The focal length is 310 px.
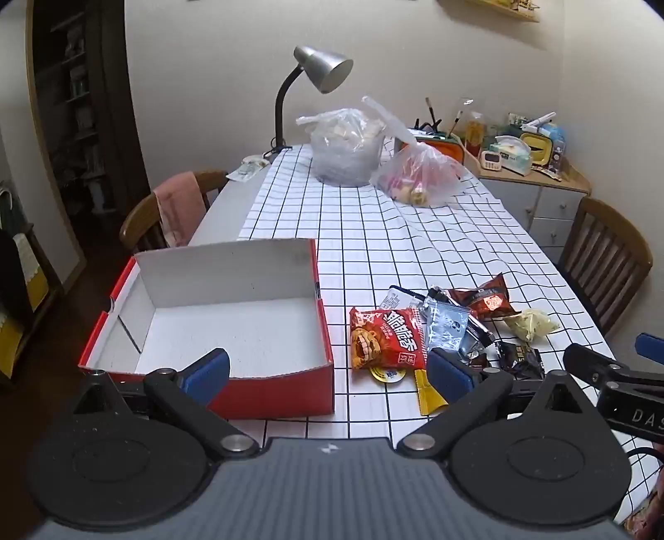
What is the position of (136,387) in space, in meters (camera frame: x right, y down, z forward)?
(-0.064, 0.037, 0.084)

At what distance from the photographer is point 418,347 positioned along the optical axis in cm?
37.0

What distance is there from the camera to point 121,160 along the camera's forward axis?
7.031ft

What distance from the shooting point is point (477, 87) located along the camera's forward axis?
971mm

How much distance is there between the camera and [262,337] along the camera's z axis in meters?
0.424

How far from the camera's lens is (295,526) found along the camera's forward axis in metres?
0.038

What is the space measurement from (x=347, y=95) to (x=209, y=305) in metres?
0.937

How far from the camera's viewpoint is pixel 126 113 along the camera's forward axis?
2.054m

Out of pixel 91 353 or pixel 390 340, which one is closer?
pixel 91 353

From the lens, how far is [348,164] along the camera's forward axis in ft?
2.588

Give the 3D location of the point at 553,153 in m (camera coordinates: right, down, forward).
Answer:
(0.934, -0.510, 0.962)

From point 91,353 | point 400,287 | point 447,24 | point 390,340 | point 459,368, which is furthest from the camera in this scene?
point 447,24

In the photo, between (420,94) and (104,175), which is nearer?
(420,94)

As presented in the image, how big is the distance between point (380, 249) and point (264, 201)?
0.335 metres

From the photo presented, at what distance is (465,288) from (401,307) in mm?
140

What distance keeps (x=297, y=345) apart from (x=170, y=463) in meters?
0.372

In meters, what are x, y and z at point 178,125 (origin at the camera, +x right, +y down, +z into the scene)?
(-0.603, -0.604, 1.035)

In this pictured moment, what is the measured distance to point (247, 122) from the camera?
105.8 cm

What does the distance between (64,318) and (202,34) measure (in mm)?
1699

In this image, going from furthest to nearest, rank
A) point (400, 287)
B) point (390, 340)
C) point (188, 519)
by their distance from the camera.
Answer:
point (400, 287)
point (390, 340)
point (188, 519)

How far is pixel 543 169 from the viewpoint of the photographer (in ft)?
3.200

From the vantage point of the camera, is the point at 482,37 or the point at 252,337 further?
the point at 482,37

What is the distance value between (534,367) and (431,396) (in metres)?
0.158
